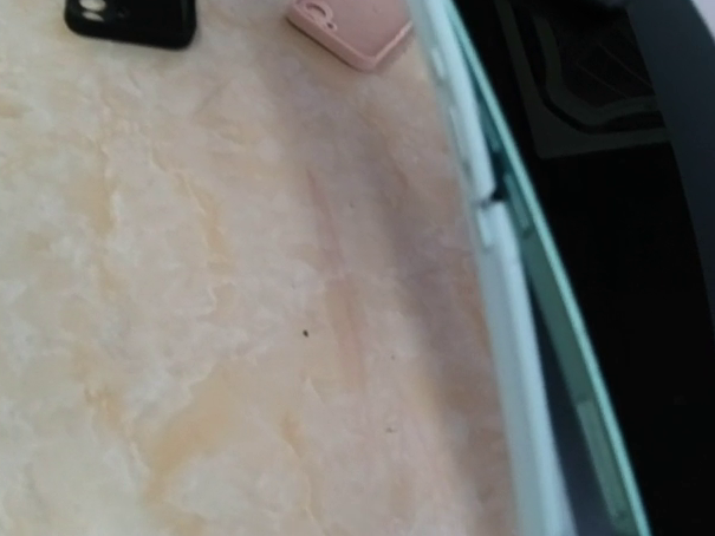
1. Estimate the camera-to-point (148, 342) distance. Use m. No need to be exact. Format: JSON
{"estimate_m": 0.23}
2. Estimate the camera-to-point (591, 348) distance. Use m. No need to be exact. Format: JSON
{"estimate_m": 0.09}
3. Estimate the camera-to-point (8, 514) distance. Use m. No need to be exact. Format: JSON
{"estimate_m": 0.17}
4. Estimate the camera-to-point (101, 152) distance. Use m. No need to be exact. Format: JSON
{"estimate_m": 0.27}
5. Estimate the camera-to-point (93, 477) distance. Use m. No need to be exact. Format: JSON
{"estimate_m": 0.19}
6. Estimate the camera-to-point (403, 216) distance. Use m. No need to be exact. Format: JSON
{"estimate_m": 0.34}
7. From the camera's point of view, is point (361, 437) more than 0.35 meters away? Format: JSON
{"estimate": false}
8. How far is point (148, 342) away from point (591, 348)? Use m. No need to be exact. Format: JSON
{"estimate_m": 0.18}
